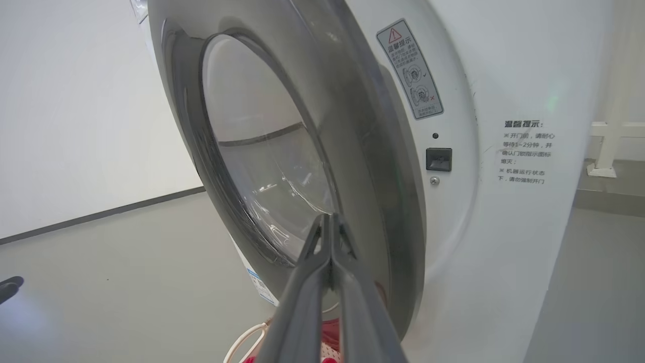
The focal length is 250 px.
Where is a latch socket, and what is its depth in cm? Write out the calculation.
Pixel: (439, 158)
Opposite edges: (426, 159), (451, 159)
Span in pixels = 451 - 426 = 25 px
True span ≈ 2.1 cm
Depth = focal length × true span / span in pixels = 250 × 2.1 / 25 = 21.0 cm
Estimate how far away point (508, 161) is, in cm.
16.9
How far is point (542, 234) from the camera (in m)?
0.174
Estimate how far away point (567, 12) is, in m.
0.121
